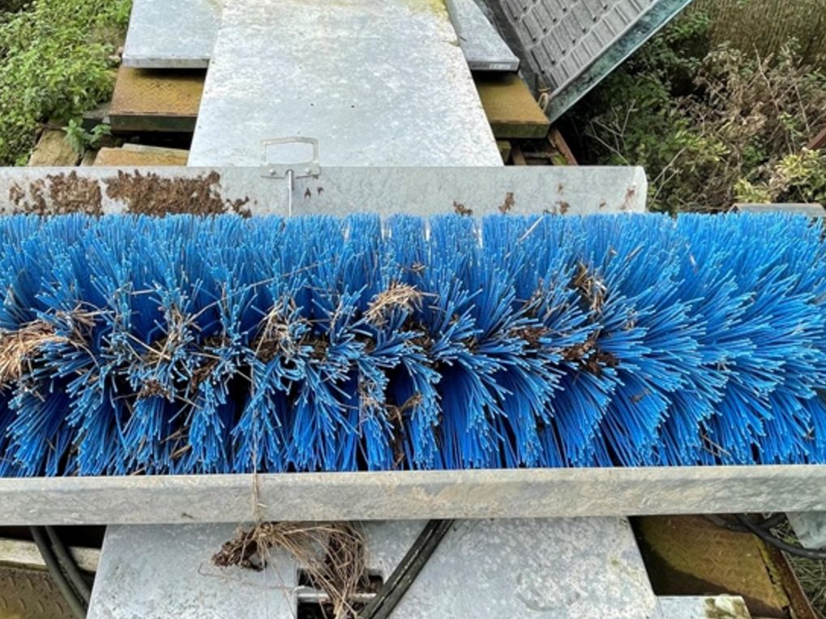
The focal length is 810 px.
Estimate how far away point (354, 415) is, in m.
1.350
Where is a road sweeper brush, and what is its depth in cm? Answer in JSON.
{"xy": [242, 345], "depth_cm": 136.2}
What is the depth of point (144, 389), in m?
1.309
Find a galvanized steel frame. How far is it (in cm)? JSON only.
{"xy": [290, 495], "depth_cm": 118.8}
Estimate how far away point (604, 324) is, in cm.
139.0
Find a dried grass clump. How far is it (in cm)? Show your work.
Position in the image: (314, 560)
Edge pixels: (239, 529), (362, 594)
Apparent size = √((362 - 239)² + (594 - 529)²) = 139 px
Real size ≈ 23.2 cm
Depth = focal length · real size / apparent size = 810 · 23.2 / 139 = 135.2 cm
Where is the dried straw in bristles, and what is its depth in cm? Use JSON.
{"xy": [7, 352], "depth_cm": 126.8}
